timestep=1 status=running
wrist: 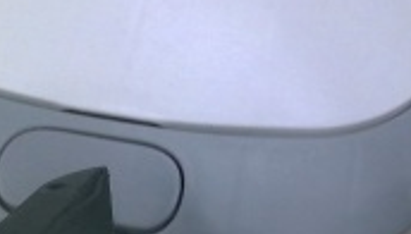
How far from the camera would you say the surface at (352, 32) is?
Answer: About 5 inches from the camera.
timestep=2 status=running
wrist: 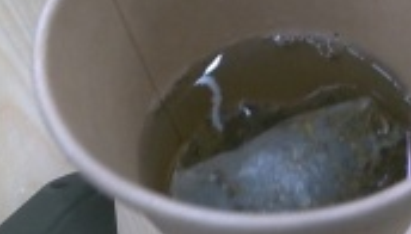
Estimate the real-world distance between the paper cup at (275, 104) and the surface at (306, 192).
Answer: approx 1 inch
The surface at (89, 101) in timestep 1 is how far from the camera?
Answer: Roughly 5 inches from the viewpoint.
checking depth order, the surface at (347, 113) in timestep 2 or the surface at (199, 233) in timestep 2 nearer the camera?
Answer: That would be the surface at (199, 233) in timestep 2.
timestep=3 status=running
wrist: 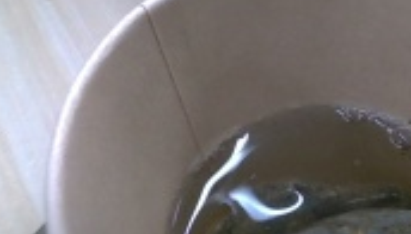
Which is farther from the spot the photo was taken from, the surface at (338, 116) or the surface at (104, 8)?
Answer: My answer is the surface at (104, 8).
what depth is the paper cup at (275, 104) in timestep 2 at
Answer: About 5 inches.
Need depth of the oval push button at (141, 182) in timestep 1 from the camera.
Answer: The camera is 5 inches from the oval push button at (141, 182) in timestep 1.
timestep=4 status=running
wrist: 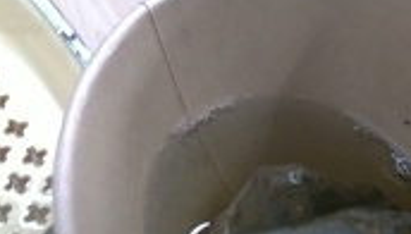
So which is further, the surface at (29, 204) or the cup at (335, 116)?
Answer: That would be the surface at (29, 204).
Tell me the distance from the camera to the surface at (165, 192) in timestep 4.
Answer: 4 inches from the camera.
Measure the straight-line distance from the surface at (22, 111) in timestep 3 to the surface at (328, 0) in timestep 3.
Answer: 6 inches
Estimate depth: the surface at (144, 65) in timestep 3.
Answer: About 4 inches from the camera.
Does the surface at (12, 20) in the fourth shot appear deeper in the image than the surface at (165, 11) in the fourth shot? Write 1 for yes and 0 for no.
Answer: 1
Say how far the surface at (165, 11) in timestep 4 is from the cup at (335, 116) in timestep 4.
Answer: 2 inches or so.
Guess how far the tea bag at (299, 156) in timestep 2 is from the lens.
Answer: Estimated at 4 inches.
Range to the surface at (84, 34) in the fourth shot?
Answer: 14 inches, roughly.
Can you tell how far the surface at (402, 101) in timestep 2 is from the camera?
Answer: It's 4 inches away.
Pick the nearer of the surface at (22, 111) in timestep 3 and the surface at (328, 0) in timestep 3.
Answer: The surface at (328, 0) in timestep 3 is closest.
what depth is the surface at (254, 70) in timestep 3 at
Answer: Roughly 4 inches.
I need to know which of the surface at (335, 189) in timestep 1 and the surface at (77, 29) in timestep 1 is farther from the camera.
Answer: I'd go with the surface at (77, 29) in timestep 1.
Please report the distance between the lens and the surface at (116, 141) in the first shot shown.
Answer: Around 5 inches.
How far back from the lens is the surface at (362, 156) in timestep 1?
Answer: About 5 inches from the camera.
